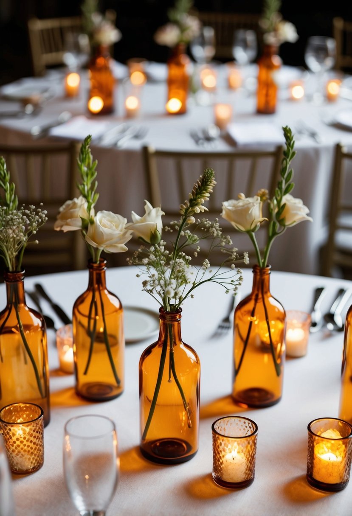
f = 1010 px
> How far back from the lens is the glass votive holder located at (234, 451)? (in metres)
1.26
> Judge whether the white napkin located at (80, 128) lies more than 6 m away from the camera.
no
> What's the spatial distance between the clear wine glass located at (319, 60) and the white dinner plate located at (140, 323)? (in metres)
1.71
> I need the depth offset of the clear wine glass located at (319, 60) relative to the tea light candle located at (65, 348), please. (in metres)
1.60
> Camera-to-amber glass bottle located at (169, 396) range? (in metres)
1.30
> I'd like to know the distance between the amber glass bottle located at (169, 396) and the tea light candle located at (65, 348). (in metres)
0.25
